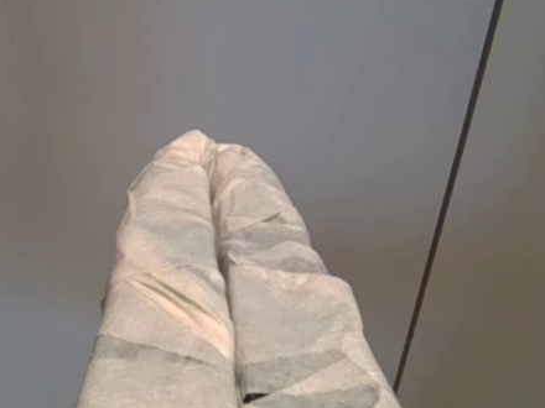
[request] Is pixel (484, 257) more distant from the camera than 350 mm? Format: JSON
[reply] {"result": true}
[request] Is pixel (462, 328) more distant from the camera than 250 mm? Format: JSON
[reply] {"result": true}
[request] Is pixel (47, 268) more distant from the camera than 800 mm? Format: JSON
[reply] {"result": false}
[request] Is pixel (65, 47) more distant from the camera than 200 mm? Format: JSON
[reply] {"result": true}
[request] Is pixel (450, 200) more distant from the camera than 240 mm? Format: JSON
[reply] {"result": true}
